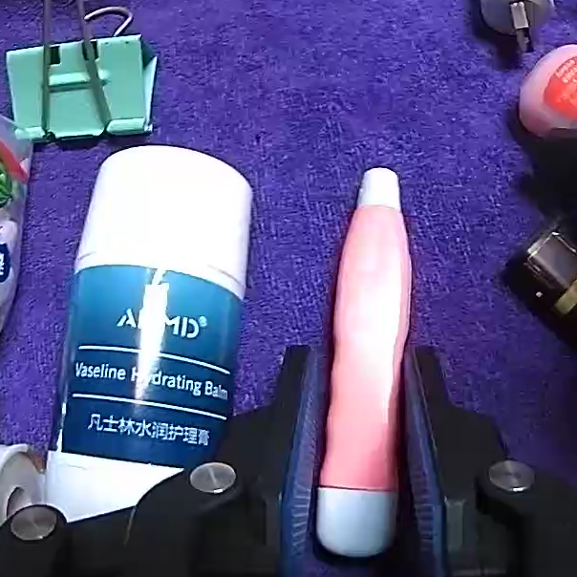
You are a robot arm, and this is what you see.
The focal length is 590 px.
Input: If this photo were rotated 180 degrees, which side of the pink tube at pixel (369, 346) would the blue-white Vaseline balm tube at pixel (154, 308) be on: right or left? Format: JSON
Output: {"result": "right"}
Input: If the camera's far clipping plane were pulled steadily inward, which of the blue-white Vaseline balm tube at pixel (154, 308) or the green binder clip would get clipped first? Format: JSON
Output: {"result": "the green binder clip"}
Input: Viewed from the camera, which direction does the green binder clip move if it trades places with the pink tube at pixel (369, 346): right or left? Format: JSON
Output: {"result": "right"}
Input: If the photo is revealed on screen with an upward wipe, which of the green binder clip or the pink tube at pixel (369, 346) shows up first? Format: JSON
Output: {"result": "the pink tube"}
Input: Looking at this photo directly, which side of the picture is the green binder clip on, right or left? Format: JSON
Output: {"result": "left"}
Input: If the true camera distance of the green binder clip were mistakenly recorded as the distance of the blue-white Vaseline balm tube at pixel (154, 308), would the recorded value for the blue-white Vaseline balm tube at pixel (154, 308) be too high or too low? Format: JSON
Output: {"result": "too high"}
